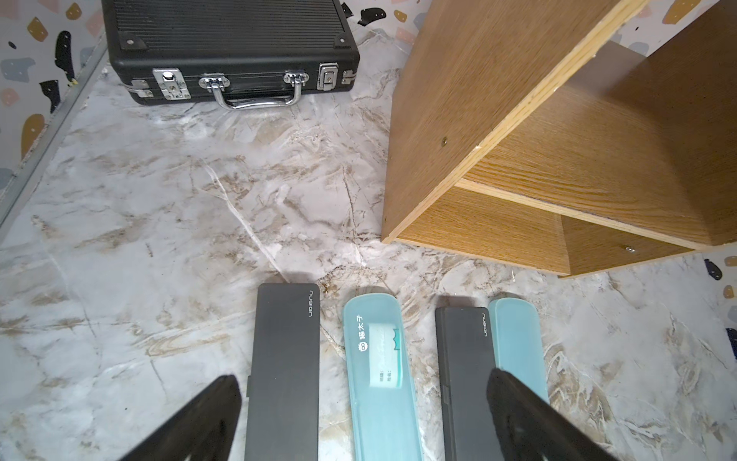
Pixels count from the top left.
Taking the teal case at (380, 378) as the fixed target, in which direction, right or left, must the briefcase travel within the frame?
right
The briefcase doesn't move. Which direction in the frame, up or down, does the teal case at (380, 378) have to travel to reach it?
up
